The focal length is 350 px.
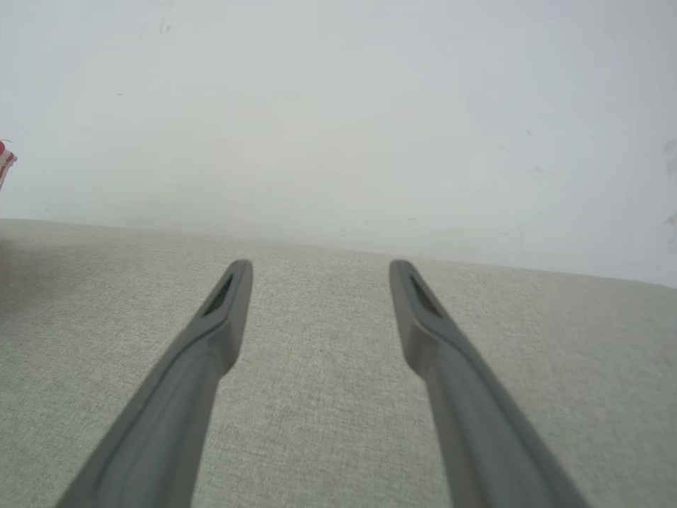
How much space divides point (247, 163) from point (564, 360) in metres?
0.487

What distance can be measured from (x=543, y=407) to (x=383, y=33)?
449 mm

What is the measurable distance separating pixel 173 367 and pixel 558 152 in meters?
0.551

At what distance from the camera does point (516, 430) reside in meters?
0.059

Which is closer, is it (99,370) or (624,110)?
(99,370)

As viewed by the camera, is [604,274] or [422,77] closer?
[422,77]

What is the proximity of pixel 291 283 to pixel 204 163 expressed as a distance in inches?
13.69

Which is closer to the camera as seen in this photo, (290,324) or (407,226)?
(290,324)

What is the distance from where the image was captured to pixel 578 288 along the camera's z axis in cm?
36.0

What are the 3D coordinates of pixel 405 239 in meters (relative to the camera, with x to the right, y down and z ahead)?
(0.109, -0.024, 0.569)

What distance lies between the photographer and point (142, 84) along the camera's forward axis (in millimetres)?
520

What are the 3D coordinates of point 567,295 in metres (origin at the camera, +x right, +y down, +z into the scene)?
(0.221, 0.041, 0.343)

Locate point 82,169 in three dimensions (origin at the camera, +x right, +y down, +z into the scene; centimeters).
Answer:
(-48.5, -16.0, 61.0)

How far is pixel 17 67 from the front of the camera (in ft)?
1.762

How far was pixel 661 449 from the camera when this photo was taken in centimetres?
20.0

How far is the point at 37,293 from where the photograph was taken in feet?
0.973

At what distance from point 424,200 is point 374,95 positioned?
17.1cm

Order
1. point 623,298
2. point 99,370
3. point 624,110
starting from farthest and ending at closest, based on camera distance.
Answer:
point 624,110
point 623,298
point 99,370

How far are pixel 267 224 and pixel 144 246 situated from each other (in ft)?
0.763

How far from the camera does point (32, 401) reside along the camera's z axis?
19.9 cm

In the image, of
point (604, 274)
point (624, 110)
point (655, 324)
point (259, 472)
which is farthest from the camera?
point (604, 274)

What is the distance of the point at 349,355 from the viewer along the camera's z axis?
24.9 cm

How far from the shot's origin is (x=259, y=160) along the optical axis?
54.7 centimetres
